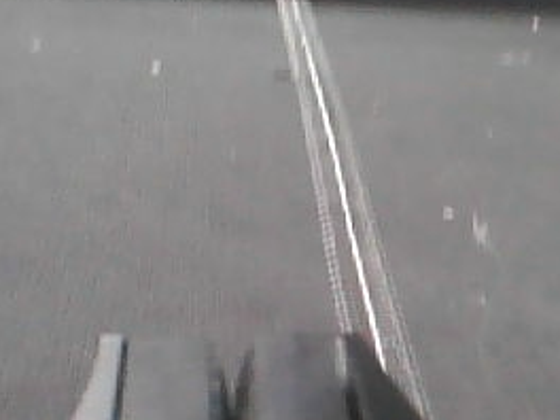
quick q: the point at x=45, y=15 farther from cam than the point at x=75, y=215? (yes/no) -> yes
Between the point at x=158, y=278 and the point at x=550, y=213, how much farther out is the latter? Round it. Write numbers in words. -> ten centimetres
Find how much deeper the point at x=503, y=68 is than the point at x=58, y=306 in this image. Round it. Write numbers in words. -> thirty-four centimetres
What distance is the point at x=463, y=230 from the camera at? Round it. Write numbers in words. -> fifty-four centimetres
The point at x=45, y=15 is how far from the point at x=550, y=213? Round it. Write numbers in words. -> forty-three centimetres
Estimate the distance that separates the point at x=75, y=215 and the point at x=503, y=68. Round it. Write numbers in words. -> thirty-nine centimetres
